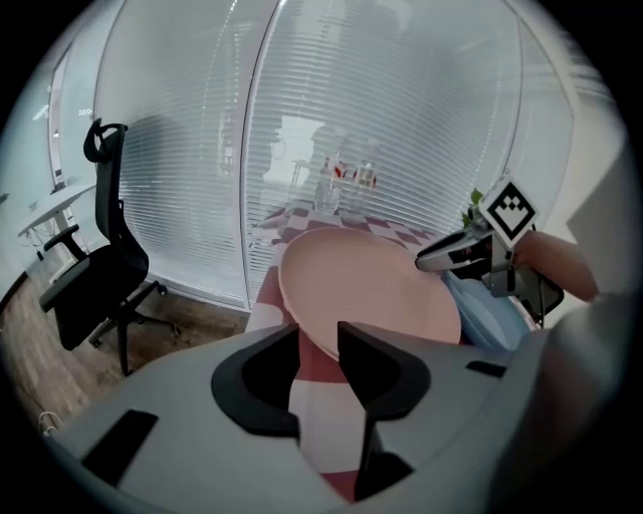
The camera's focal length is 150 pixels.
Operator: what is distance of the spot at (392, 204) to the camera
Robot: Close to 51.7 cm.
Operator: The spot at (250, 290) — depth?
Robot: Estimated at 73.0 cm.
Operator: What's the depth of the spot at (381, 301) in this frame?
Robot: That's 16.6 cm.
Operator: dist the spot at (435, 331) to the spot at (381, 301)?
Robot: Best guess: 7.6 cm.
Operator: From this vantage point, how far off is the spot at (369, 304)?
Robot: About 16.0 cm.
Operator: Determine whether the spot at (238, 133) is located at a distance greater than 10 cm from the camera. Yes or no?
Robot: yes
